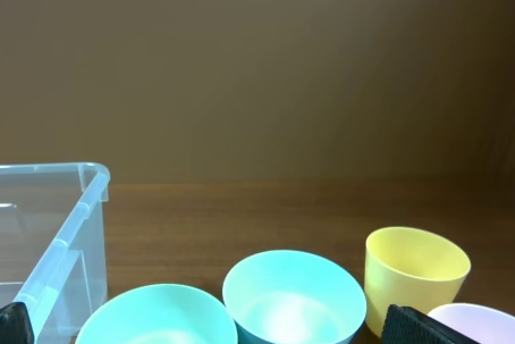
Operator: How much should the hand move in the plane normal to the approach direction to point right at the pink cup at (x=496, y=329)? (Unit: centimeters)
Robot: right by 18.3 centimeters / down by 11.4 centimeters
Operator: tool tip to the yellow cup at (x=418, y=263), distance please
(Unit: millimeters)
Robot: 308 millimeters
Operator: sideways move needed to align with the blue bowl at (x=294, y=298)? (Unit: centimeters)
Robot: right by 7.6 centimeters
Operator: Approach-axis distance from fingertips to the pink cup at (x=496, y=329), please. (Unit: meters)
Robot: 0.109 meters
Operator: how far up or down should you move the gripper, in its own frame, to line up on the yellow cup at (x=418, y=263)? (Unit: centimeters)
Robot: down by 13.4 centimeters
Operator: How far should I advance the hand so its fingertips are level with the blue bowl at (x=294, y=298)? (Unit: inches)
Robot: 8.6 inches
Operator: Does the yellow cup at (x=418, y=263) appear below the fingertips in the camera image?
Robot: no
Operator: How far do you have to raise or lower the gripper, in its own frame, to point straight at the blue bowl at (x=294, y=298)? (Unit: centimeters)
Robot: down by 18.3 centimeters
